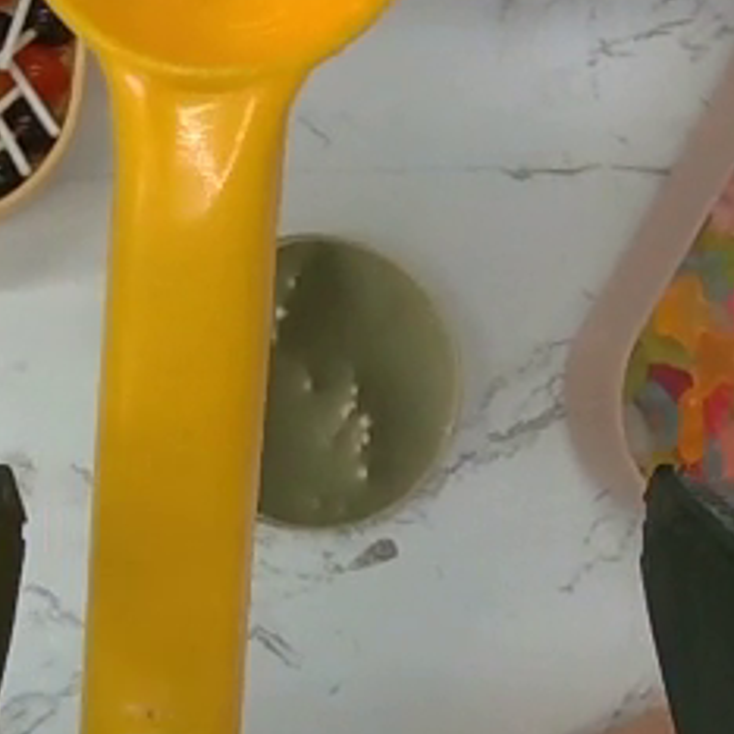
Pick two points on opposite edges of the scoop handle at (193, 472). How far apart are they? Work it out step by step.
Physical span: about 2.2 cm
Opposite edges: (96, 465), (259, 478)
Span in pixels = sqrt((259 - 96)^2 + (478 - 465)^2) = 164 px
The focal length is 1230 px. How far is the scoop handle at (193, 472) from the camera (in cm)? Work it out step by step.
Distance from the camera = focal length * physical span / span in pixels = 1230 * 2.2 / 164 = 16.5 cm
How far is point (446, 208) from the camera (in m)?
0.366
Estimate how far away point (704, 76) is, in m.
0.386
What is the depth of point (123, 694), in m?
0.170
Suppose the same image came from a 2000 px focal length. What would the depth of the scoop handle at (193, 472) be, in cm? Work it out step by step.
Distance from the camera = focal length * physical span / span in pixels = 2000 * 2.2 / 164 = 26.8 cm
